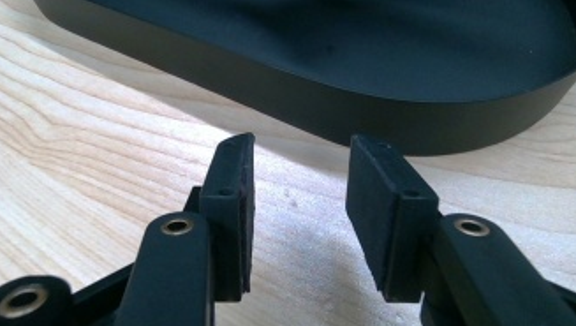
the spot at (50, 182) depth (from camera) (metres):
0.141
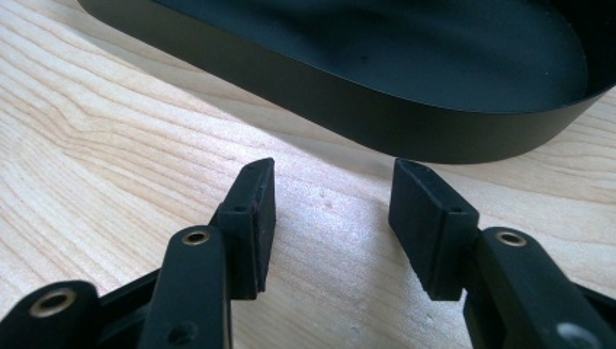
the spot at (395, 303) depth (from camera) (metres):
0.096
